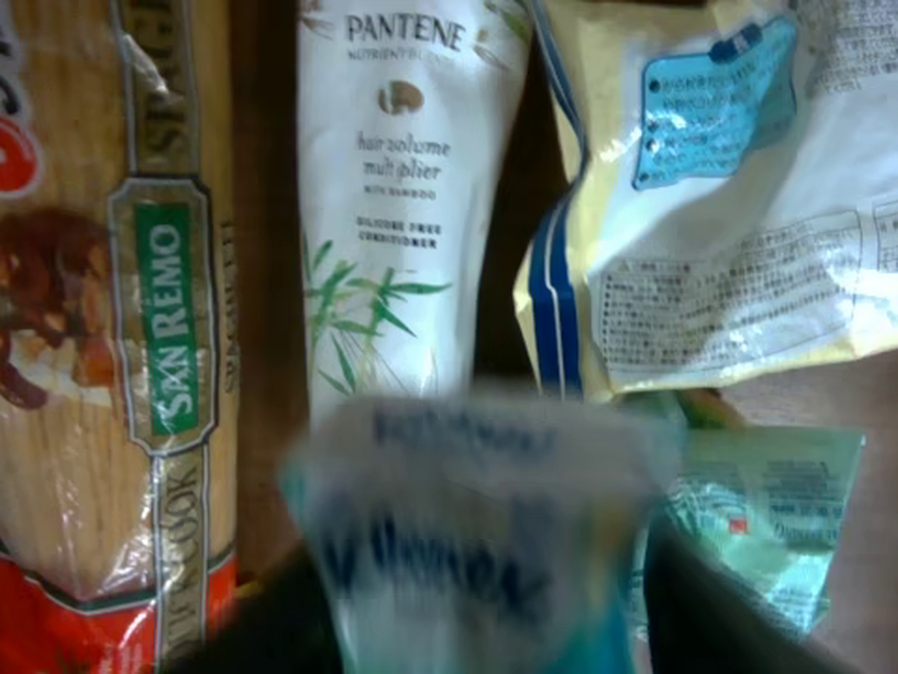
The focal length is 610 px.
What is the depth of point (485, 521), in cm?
7.9
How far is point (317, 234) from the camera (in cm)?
17.0
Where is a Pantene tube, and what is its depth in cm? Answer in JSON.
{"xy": [412, 66], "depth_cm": 15.2}
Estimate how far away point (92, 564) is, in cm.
18.0
